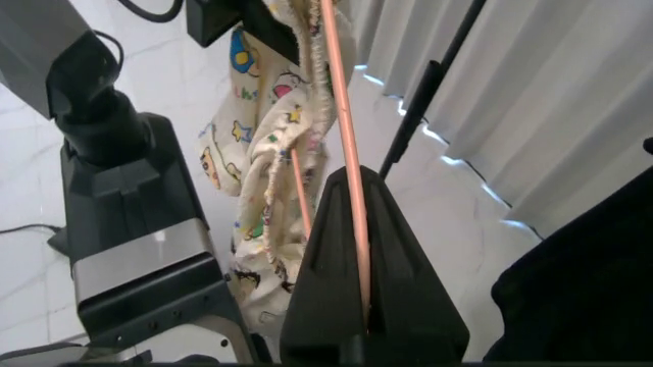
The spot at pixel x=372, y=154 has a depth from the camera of 62 inches.
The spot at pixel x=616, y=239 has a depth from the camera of 20 inches.
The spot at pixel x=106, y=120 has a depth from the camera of 15 inches.
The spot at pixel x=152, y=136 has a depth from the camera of 18 inches.
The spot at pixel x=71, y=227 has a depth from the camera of 16 inches.
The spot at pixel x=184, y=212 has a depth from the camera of 16 inches.
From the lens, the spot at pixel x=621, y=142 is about 43 inches away.
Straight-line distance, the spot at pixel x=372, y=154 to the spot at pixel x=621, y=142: 36 inches.
